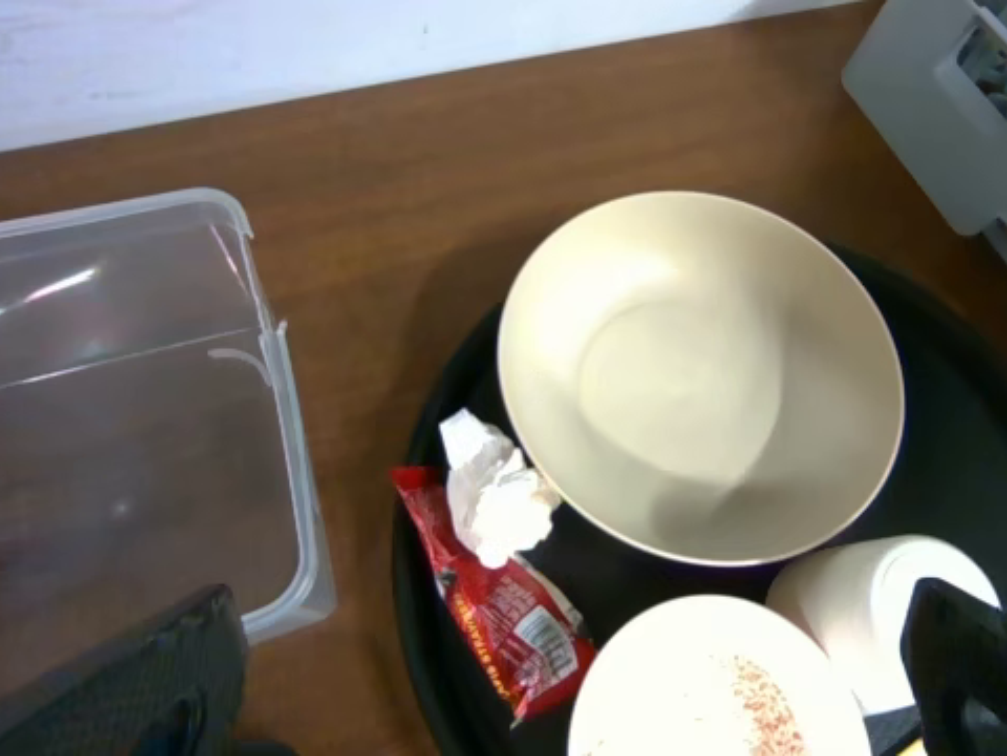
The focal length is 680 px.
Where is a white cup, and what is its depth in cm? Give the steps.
Pixel: (840, 591)
Opposite edges: (828, 654), (949, 547)
Apparent size = √((949 − 828)² + (654 − 547)²) = 162 px
Actual size ≈ 6.4 cm
Depth = focal length × actual size ÷ apparent size = 680 × 6.4 ÷ 162 = 26.9 cm
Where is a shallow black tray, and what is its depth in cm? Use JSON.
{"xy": [989, 490], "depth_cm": 37.5}
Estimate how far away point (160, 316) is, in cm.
34.5
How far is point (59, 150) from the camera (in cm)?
41.1
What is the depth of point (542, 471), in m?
0.300
